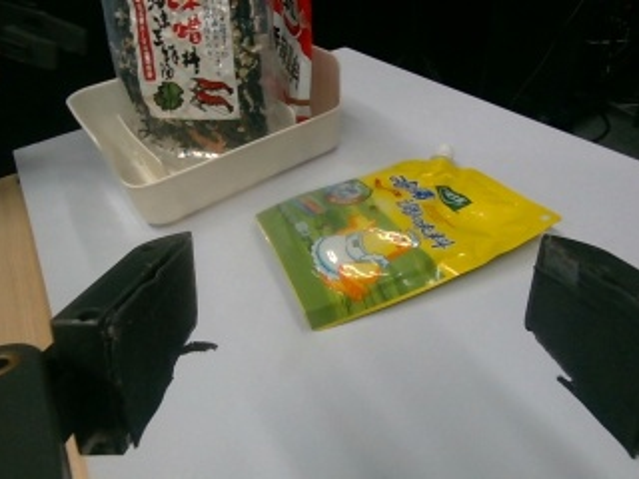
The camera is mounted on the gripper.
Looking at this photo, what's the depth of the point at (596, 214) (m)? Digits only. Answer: 0.350
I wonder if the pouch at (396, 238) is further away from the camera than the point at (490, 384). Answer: yes
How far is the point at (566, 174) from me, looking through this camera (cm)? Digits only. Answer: 39.3
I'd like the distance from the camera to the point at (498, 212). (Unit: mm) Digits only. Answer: 343
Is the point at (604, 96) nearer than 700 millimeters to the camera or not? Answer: no
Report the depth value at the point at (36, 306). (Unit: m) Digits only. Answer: 0.351
